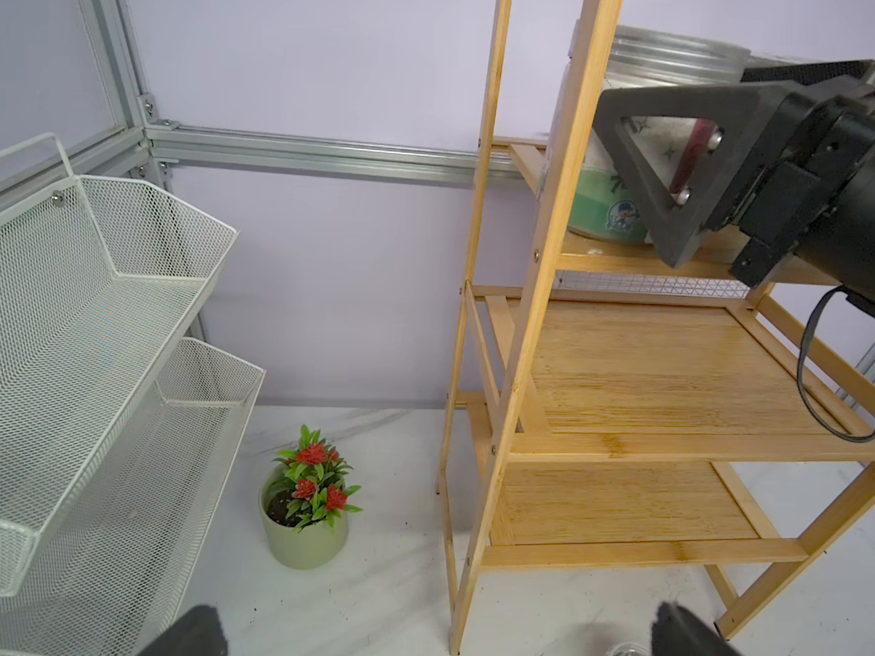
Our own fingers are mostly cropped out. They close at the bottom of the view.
### How much should the hand move up or down, in its own frame, to line up with the jar at x=601, y=211?
Up: 5.4 centimeters.

### fingertips to the jar at x=601, y=211, forward component along the approach axis only?
18.4 centimeters.

### To grab the jar at x=601, y=211, do I steer left or right?
Right.

